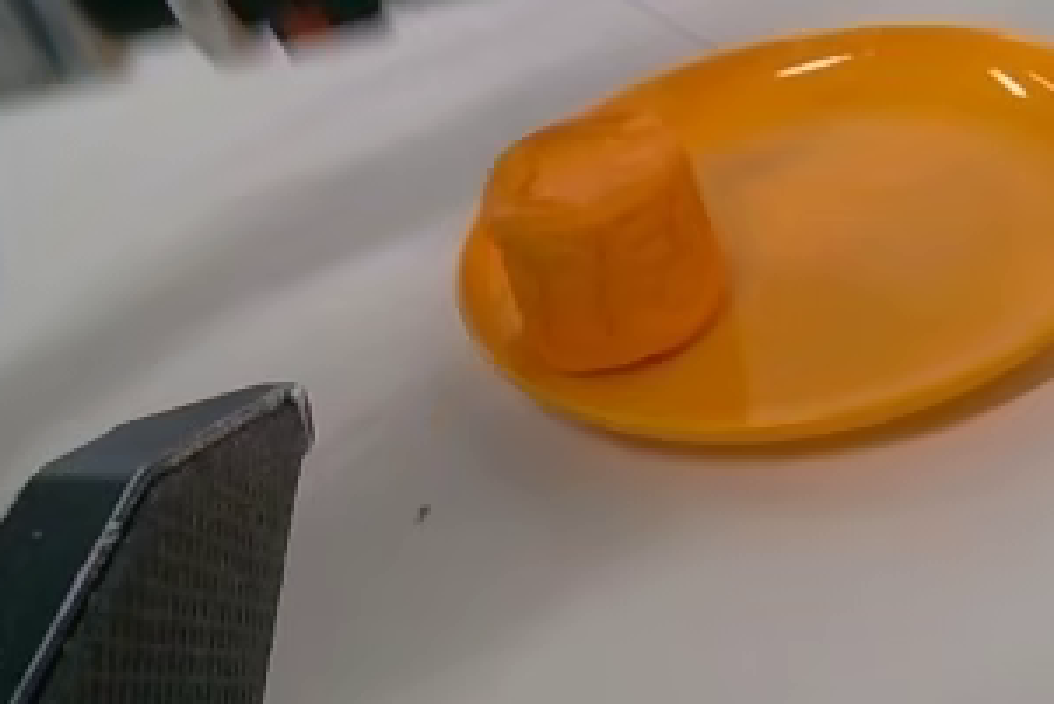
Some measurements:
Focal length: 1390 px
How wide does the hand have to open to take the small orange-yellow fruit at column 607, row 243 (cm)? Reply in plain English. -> The estimated width of the small orange-yellow fruit at column 607, row 243 is 5.4 cm.
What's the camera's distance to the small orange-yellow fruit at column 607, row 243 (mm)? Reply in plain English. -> The z-distance from the camera to the small orange-yellow fruit at column 607, row 243 is 346 mm.
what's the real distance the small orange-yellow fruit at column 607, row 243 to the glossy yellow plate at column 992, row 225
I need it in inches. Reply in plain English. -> Measured in 3D, the distance from the small orange-yellow fruit at column 607, row 243 to the glossy yellow plate at column 992, row 225 is 4.4 in.
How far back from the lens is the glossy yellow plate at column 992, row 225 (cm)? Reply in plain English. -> The z-distance from the camera to the glossy yellow plate at column 992, row 225 is 37.9 cm.
